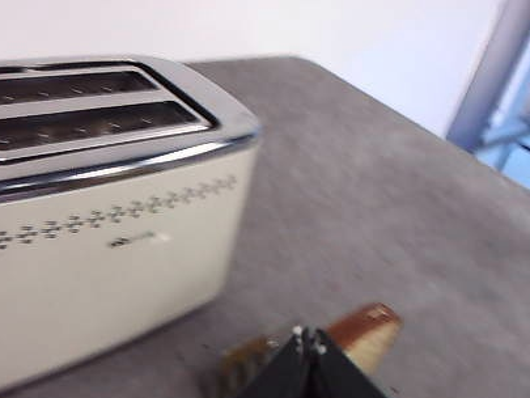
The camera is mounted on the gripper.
Which way along the left-right axis of the frame is the hand from the toaster at <64, 231>? Return JSON.
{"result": "right"}
gripper right or left of the rack at <245, 367>? Return JSON.
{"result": "right"}
With the toaster at <64, 231> as the fixed target, is the rack at <245, 367> moved down or up in the image? Return JSON.
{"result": "up"}
